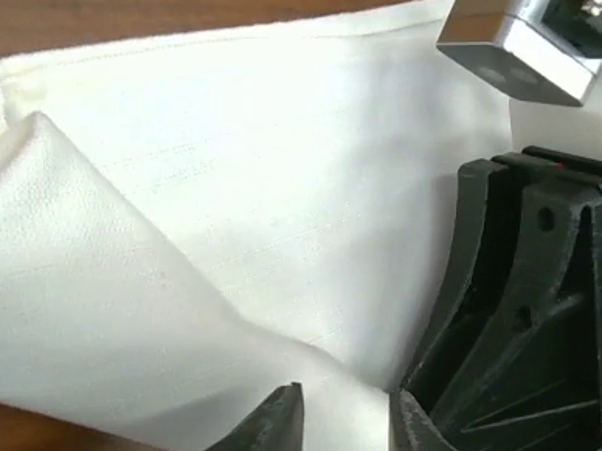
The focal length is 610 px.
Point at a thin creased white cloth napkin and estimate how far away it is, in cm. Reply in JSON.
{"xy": [145, 233], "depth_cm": 16.8}
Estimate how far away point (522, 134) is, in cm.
22.3
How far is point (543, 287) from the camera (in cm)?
18.8
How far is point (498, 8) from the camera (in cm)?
17.2
